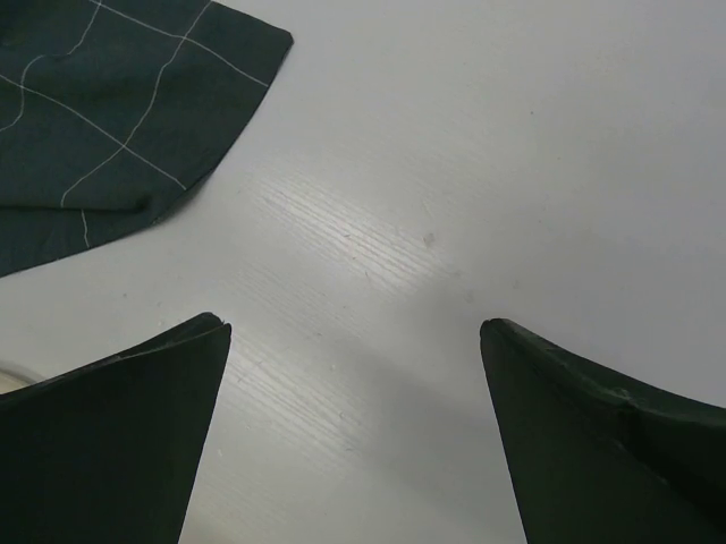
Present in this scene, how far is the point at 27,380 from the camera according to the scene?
13.12 inches

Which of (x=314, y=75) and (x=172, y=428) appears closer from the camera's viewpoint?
(x=172, y=428)

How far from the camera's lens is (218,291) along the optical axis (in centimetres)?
31.8

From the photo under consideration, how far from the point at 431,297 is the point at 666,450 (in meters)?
0.24

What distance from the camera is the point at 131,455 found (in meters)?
0.09

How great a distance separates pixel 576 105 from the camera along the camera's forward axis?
0.29 metres

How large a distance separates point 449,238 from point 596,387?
22.0 centimetres

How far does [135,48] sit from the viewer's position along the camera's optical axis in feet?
1.10

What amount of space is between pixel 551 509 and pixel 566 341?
21.1 cm

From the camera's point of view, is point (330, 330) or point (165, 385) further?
point (330, 330)

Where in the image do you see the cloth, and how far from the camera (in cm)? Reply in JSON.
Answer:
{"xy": [126, 113], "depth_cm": 33.3}

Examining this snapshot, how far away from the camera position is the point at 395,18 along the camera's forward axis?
12.29 inches

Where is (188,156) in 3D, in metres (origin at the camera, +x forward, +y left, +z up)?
(0.324, 0.125, 0.082)

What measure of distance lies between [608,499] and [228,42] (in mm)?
354

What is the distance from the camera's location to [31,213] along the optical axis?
340 mm

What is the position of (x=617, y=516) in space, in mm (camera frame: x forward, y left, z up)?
(74, -43, -42)

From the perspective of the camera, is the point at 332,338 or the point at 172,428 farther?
the point at 332,338

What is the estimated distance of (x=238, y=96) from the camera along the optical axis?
32.3cm
